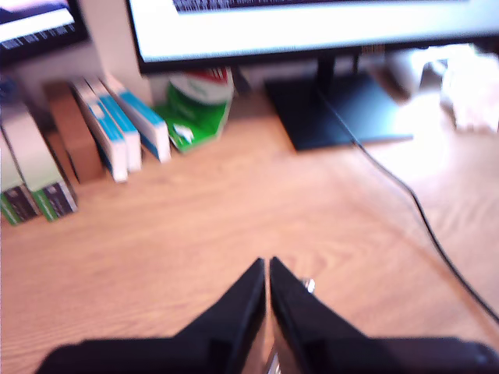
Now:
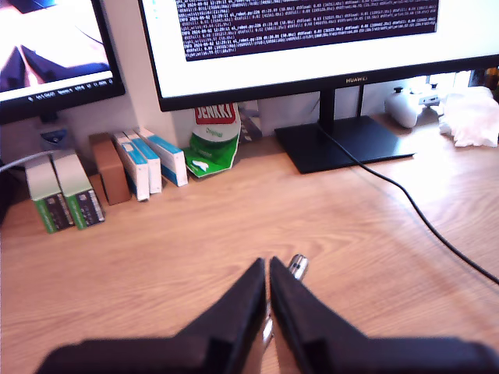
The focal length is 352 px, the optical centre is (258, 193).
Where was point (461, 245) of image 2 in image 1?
[461, 266]
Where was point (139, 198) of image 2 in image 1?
[117, 179]
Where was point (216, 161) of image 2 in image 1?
[200, 125]
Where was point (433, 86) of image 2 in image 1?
hidden
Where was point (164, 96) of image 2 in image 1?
[144, 57]
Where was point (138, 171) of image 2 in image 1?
[114, 151]
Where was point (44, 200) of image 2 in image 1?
[3, 194]
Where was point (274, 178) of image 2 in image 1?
[269, 156]
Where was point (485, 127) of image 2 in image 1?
[488, 108]
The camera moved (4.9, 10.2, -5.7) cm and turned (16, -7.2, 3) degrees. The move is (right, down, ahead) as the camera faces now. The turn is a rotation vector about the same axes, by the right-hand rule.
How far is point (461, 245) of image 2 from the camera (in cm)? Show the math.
Same point in image 1: (461, 266)
Lens distortion: small
With the camera's turn undone = (461, 266) rotated by (-16, 7.2, -3) degrees = (559, 376)
Parallax in y = 376 - 245 = 131 px
Pixels from centre = 376 - 193 = 183 px
Depth = (focal length · move down - pixels from centre · move ahead) / parallax = (352 · 10.2 - 183 · (-5.7)) / 131 = (3590.4 - (-1043.1)) / 131 = 4633.5 / 131 = 35.4 cm
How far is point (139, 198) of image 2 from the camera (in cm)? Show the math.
Same point in image 1: (117, 179)
Lens distortion: small
With the camera's turn undone = (117, 179) rotated by (-16, 7.2, -3) degrees = (165, 284)
Parallax in y = 284 - 198 = 86 px
Pixels from centre = 284 - 193 = 91 px
Depth = (focal length · move down - pixels from centre · move ahead) / parallax = (352 · 10.2 - 91 · (-5.7)) / 86 = (3590.4 - (-518.7)) / 86 = 4109.1 / 86 = 47.8 cm
